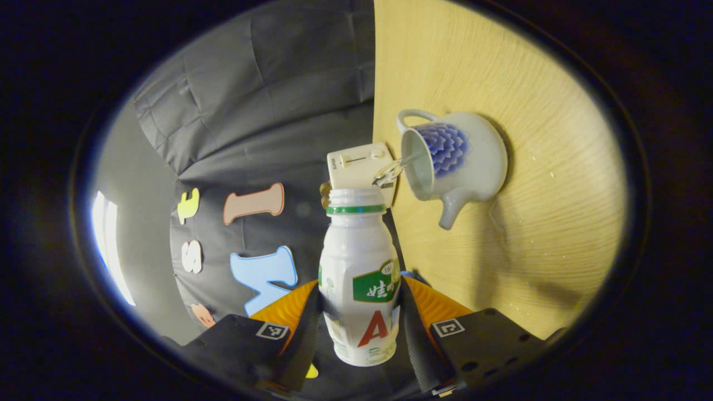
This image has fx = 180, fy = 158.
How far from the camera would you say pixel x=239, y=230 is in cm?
65.7
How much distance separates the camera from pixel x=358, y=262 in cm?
9.6
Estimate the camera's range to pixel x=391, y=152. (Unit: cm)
49.3
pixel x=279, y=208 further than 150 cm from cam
No.
